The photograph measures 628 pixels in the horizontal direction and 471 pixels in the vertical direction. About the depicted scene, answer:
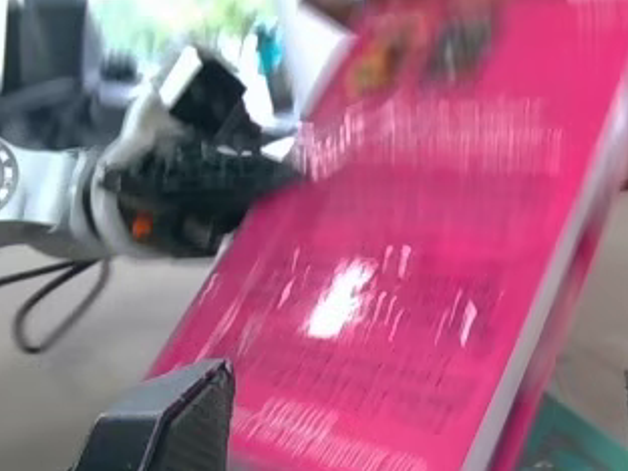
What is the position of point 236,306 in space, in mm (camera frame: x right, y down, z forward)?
(-35, 33, 362)

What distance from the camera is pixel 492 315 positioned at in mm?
279

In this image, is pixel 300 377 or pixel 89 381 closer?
pixel 300 377

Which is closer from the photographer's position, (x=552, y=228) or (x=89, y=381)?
(x=552, y=228)

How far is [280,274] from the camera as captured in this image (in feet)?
1.175

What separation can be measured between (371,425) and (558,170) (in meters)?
0.118

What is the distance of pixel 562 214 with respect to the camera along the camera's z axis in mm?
286

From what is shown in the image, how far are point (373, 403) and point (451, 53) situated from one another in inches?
6.93

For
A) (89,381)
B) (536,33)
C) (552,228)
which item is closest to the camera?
(552,228)

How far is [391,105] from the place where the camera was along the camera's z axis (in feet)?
1.232

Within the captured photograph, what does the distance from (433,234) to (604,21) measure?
0.114 m

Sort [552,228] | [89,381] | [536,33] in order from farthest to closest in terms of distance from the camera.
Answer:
[89,381] → [536,33] → [552,228]

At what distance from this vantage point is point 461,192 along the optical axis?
1.056 feet

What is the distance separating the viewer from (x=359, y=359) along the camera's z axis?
0.302 meters

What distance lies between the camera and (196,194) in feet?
1.319

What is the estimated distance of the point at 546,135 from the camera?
0.311 m

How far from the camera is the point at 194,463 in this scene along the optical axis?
3.25 inches

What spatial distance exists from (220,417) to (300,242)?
10.52 inches

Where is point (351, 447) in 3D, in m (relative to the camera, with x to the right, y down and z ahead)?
(0.013, 0.076, 0.279)

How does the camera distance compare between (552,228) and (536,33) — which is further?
(536,33)

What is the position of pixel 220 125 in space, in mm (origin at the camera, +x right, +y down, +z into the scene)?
(-51, -60, 450)

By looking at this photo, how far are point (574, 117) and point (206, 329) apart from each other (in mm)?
183

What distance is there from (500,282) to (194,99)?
0.723 feet
